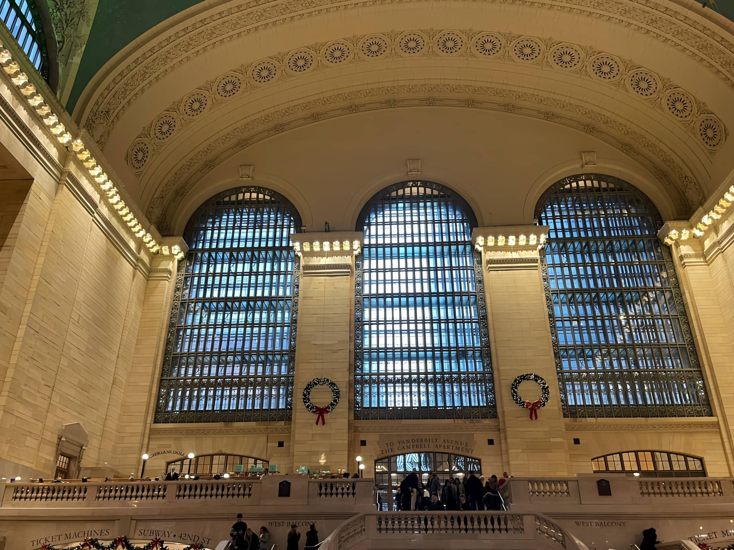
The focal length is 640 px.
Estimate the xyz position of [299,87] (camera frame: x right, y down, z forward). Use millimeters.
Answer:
(-2802, -7743, 26586)

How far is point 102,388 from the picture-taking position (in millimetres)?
21259

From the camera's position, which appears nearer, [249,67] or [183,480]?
[183,480]

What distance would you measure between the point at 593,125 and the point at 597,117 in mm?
389

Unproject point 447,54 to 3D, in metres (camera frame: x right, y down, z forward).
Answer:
(3.25, -8.94, 26.03)

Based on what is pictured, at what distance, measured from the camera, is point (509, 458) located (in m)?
21.1

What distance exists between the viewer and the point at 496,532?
13.0 m

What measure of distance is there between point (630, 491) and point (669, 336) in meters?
10.9

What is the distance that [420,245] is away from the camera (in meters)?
25.8

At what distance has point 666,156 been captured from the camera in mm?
25665

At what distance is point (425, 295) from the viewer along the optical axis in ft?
81.5

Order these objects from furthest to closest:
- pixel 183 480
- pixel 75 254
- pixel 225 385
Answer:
1. pixel 225 385
2. pixel 75 254
3. pixel 183 480

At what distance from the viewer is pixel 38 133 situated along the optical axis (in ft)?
59.4

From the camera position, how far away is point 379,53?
25.8m

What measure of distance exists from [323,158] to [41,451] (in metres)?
15.4

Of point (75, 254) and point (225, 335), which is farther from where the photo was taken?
point (225, 335)

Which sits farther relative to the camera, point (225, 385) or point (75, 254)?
point (225, 385)

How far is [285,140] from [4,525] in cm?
1806

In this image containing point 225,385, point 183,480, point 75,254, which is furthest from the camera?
point 225,385

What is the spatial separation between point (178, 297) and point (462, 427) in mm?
11973

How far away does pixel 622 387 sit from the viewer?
22545 millimetres

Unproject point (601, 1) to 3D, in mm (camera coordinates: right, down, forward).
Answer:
(8317, -9711, 22841)

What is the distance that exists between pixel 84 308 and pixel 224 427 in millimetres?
6160
